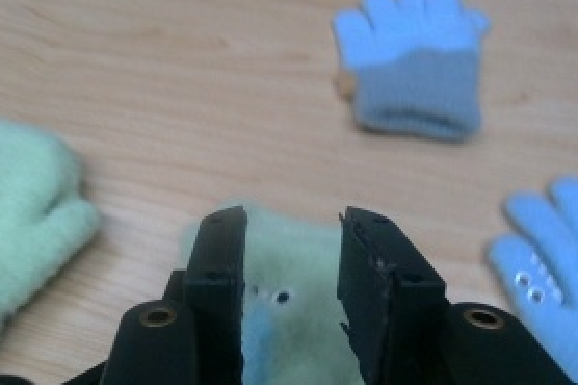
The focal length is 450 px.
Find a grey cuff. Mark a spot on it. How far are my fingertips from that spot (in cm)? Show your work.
Where the fingertips would meet: pixel (284, 261), depth ≈ 11.2 cm
Grey cuff: pixel (416, 96), depth ≈ 21.1 cm
Ahead = object depth − fingertip depth = 21.1 − 11.2 = 9.9 cm
Right of the fingertips ≈ 7.0 cm
Down from the fingertips ≈ -7.0 cm
Distance = √(ahead² + right² + down²) = √(9.9² + 7.0² + (-7.0)²) = 14.0 cm
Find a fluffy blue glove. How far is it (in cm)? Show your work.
Location: (406, 38)
Opposite edges: (342, 64), (477, 64)
Apparent size = 477 − 342 = 135 px
Physical size ≈ 6.8 cm
Distance = focal length × physical size ÷ apparent size = 450 × 6.8 ÷ 135 = 22.7 cm
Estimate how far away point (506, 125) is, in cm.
22.3
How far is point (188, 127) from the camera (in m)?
0.224
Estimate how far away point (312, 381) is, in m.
0.145
